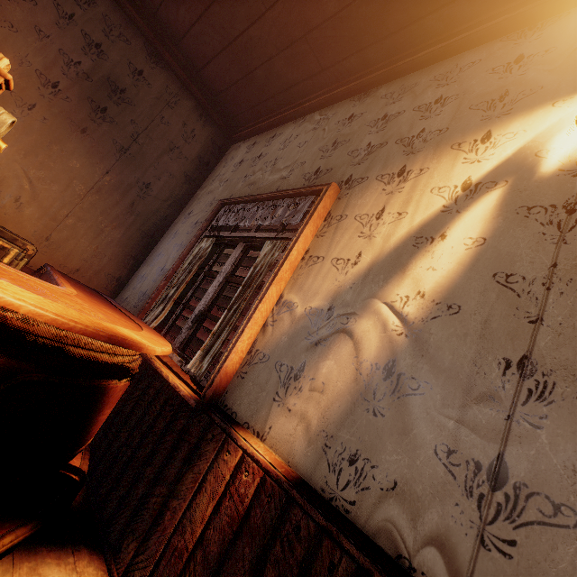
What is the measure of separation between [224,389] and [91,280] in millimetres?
2750

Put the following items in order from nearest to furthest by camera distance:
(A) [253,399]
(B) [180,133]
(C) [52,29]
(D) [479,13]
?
(A) [253,399], (D) [479,13], (C) [52,29], (B) [180,133]

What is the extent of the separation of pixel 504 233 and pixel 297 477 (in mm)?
1281

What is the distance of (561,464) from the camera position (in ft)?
2.48

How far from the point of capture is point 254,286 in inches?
75.4

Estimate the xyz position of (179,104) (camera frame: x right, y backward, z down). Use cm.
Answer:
(-143, -379, -242)

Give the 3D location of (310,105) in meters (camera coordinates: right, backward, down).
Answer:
(0.24, -3.09, -1.97)

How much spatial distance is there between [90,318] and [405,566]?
136 centimetres

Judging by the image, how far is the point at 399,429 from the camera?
102 cm

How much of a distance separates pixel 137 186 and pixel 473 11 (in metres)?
3.61

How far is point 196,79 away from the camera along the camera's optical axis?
379cm

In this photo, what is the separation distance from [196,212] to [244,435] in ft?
9.76

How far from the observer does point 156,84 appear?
11.7 ft

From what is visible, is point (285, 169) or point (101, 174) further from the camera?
point (101, 174)

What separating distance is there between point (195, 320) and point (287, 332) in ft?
3.16

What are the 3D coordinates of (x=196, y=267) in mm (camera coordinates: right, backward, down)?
(-841, -2650, -195)

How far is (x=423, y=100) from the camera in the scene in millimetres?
2047

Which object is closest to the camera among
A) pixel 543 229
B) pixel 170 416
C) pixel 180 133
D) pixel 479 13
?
pixel 543 229

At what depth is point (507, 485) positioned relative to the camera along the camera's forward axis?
31.2 inches

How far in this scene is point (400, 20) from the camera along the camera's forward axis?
2264 millimetres

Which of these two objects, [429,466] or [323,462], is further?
[323,462]

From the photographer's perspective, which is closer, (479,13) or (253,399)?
(253,399)

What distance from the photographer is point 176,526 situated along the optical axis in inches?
50.5
